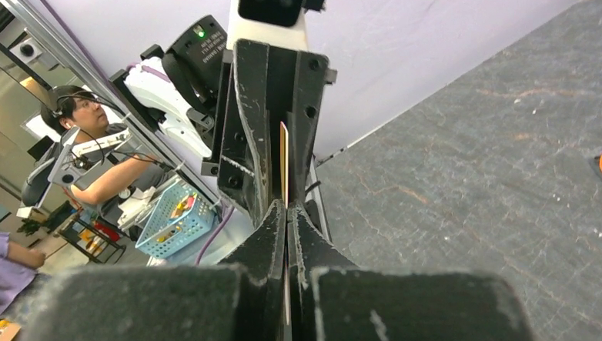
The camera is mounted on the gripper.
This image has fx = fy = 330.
* **pixel 456,178 distance to camera:** 20.3 in
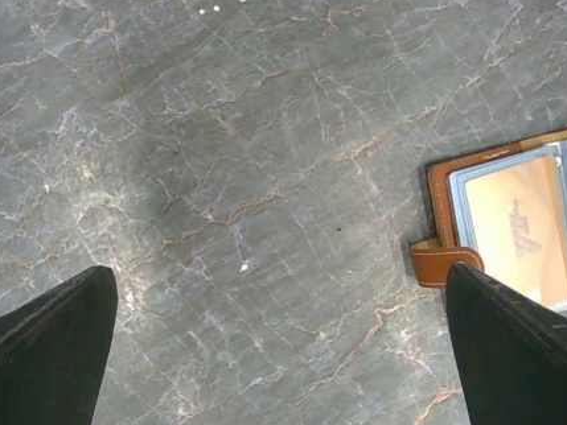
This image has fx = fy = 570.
* **pixel 324,291 distance to camera:** 12.3 in
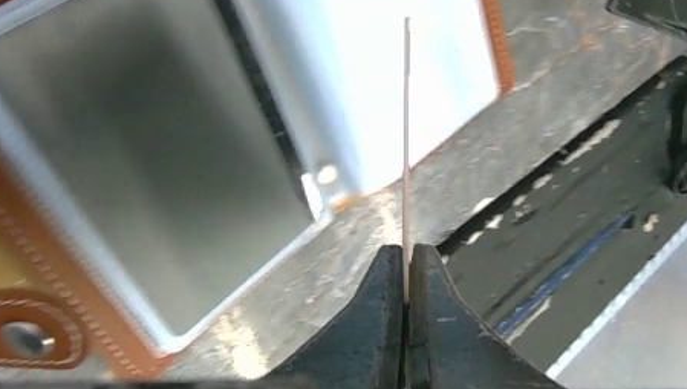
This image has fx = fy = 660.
* **pixel 270,86 distance to camera:** 6.8 in
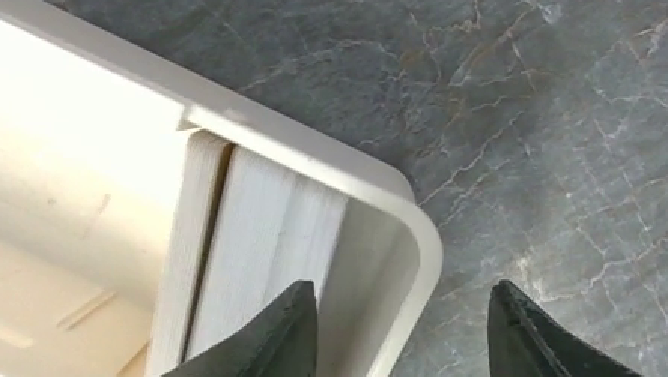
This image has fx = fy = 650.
* **pixel 54,328 distance to camera:** 8.4 in
